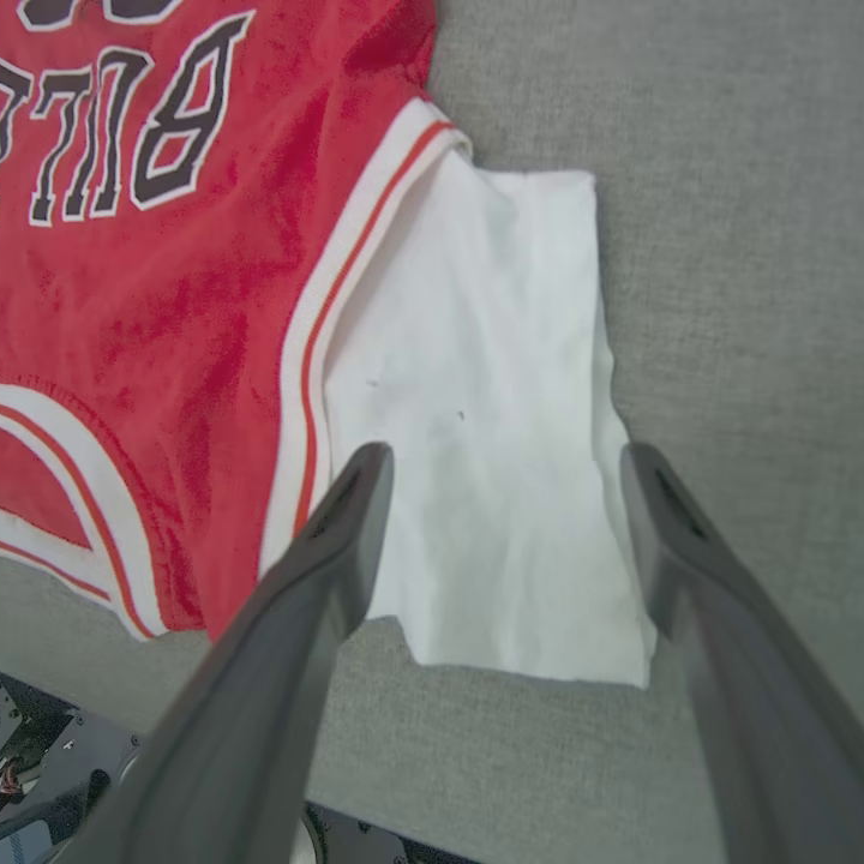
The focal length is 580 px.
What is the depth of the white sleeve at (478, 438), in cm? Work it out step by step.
True size ~ 13.8 cm
Opposite edges: (441, 161), (510, 671)
Apparent size = sqrt((510 - 441)**2 + (671 - 161)**2) = 515 px
Depth = focal length * true size / apparent size = 580 * 13.8 / 515 = 15.5 cm
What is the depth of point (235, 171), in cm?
17.3
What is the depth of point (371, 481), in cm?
9.6
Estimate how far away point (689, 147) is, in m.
0.148
